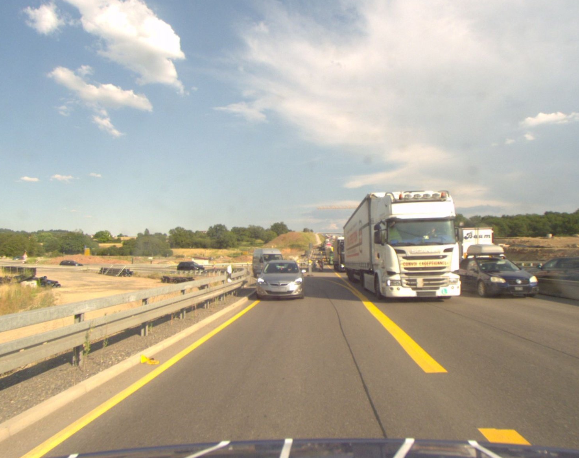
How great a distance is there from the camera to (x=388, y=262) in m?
11.8

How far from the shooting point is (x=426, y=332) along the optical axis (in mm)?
7496

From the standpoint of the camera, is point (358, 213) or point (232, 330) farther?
point (358, 213)

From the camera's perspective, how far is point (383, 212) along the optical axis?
40.9ft

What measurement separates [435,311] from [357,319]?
2.67m

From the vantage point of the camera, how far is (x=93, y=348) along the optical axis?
196 inches

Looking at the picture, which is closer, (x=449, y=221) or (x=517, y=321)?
(x=517, y=321)

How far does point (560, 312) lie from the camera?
389 inches

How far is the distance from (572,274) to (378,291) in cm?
700

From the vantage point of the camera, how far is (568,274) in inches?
512

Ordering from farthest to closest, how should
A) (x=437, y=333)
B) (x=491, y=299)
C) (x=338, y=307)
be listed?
(x=491, y=299) → (x=338, y=307) → (x=437, y=333)

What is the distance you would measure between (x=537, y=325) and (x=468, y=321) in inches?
55.6

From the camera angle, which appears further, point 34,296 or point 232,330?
point 34,296

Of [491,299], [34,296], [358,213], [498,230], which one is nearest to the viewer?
[491,299]

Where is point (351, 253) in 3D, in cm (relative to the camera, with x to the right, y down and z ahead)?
(393, 152, 2248)

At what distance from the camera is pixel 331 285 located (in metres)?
20.7

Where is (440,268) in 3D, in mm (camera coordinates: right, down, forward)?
(4861, 1290, 11438)

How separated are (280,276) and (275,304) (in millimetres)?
1210

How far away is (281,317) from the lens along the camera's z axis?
9.89 m

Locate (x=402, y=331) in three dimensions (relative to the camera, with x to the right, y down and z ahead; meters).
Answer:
(2.48, 2.24, 7.65)

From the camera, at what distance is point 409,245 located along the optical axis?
1184cm

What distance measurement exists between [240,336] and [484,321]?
595cm

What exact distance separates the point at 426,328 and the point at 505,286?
6391mm
